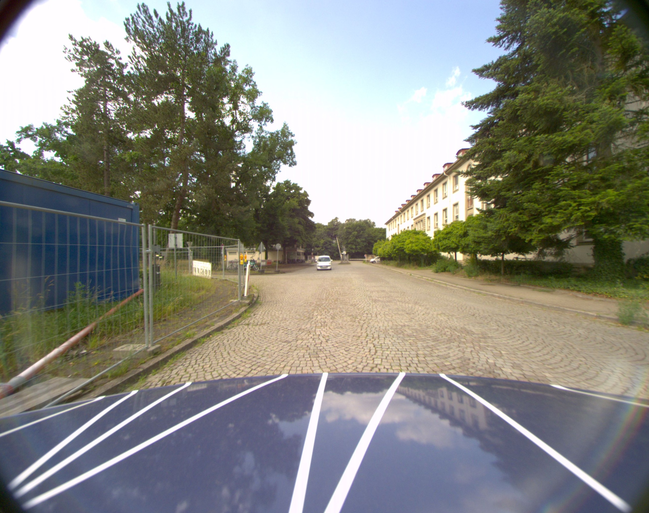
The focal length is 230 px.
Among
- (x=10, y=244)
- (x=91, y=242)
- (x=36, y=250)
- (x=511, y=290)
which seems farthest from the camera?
(x=511, y=290)

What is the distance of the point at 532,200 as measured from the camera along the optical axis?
807 cm

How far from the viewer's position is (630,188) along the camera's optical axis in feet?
22.8

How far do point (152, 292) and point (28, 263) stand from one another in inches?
126

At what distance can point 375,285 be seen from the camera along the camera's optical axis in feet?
43.5

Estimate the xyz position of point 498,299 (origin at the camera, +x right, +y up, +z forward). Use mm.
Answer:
(6880, -1591, 9058)

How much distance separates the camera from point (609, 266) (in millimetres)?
8665

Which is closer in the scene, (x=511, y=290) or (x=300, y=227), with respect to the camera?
(x=511, y=290)

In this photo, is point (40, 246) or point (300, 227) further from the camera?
point (300, 227)

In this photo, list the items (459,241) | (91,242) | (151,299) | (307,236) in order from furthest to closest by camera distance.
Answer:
(307,236)
(459,241)
(151,299)
(91,242)

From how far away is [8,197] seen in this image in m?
4.15

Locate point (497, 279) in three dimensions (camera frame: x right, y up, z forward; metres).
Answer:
(10.19, -1.23, 13.52)

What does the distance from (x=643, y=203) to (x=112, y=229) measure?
48.4 ft

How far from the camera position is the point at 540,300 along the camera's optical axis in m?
8.38

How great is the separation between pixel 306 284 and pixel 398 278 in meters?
8.19

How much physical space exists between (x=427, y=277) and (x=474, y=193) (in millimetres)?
8547

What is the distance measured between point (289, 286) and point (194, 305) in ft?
18.9

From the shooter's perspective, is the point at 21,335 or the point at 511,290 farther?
the point at 511,290

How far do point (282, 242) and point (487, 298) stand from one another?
129 feet

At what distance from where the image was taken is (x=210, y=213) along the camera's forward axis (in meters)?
25.9

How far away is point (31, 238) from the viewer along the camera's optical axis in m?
4.49

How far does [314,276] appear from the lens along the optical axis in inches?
756

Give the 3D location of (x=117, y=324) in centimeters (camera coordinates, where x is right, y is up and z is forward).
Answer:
(-414, -130, 452)
